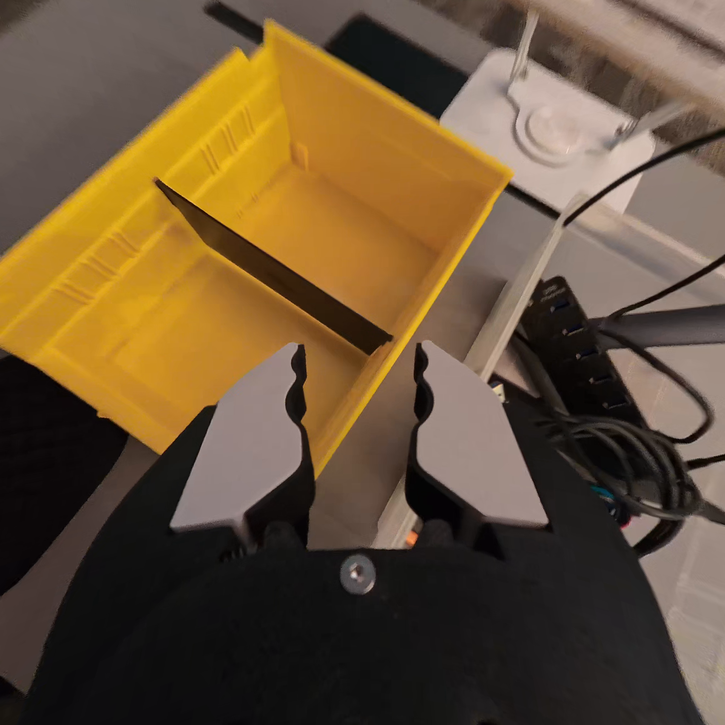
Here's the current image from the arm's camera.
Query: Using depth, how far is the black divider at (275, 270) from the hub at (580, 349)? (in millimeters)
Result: 253 millimetres
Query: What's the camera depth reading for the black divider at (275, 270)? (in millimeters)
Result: 228 millimetres
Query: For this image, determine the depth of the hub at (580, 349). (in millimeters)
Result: 251 millimetres
